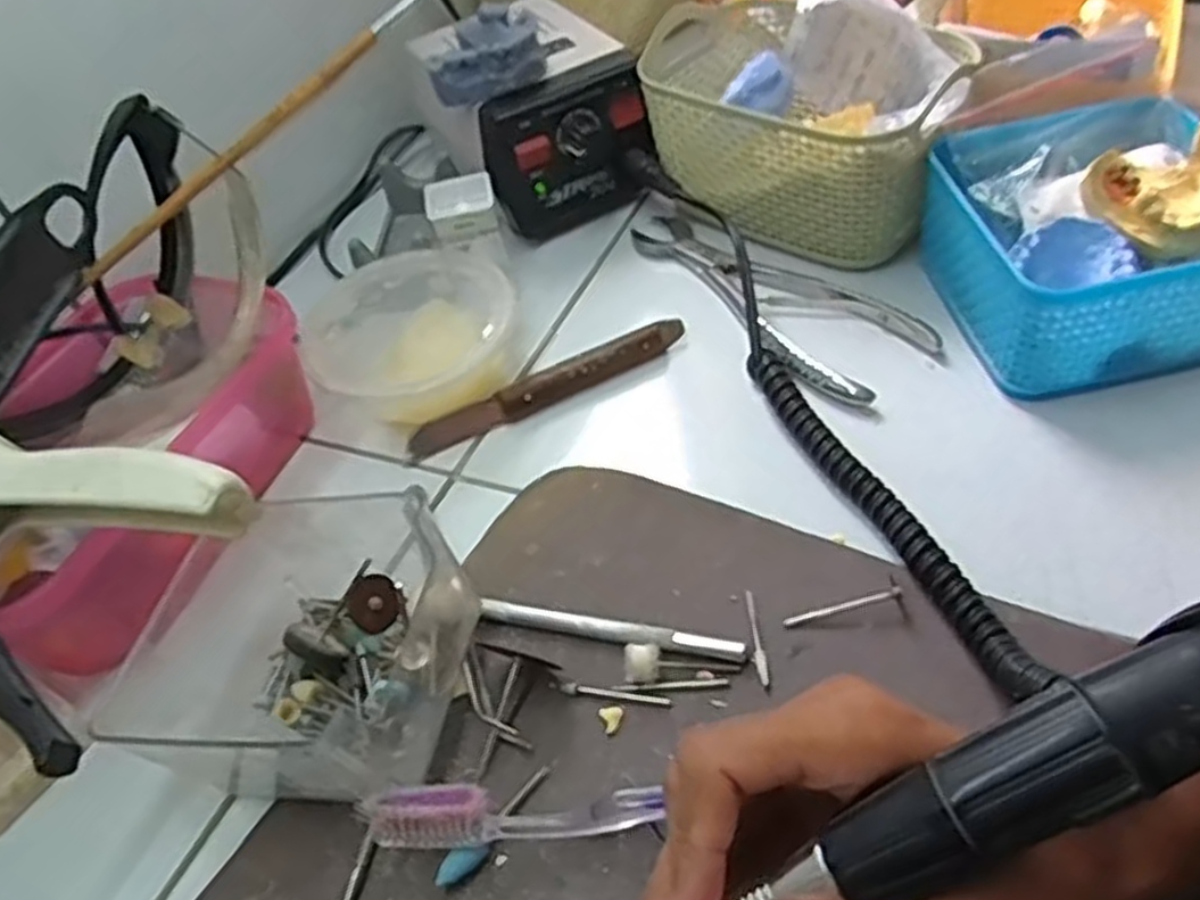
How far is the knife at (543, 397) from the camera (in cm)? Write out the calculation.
Edges: (407, 452), (682, 327)
True size across the view ~ 14.9 cm
Size in pixels = sqrt((682 - 407)**2 + (452 - 327)**2) = 302 px
Focal length ~ 910 px
Distance = focal length * true size / size in pixels = 910 * 14.9 / 302 = 44.9 cm
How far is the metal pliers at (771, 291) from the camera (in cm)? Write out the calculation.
Edges: (649, 223), (942, 360)
True size across the view ~ 17.0 cm
Size in pixels = sqrt((942 - 649)**2 + (360 - 223)**2) = 323 px
Distance = focal length * true size / size in pixels = 910 * 17.0 / 323 = 47.9 cm
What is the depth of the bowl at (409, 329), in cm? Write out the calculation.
Edges: (300, 337), (518, 337)
True size across the view ~ 10.9 cm
Size in pixels = 518 - 300 = 218 px
Distance = focal length * true size / size in pixels = 910 * 10.9 / 218 = 45.5 cm
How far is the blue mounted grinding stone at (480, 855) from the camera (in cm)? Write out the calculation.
Edges: (434, 882), (550, 773)
True size across the view ~ 5.5 cm
Size in pixels = sqrt((550 - 434)**2 + (882 - 773)**2) = 159 px
Distance = focal length * true size / size in pixels = 910 * 5.5 / 159 = 31.5 cm
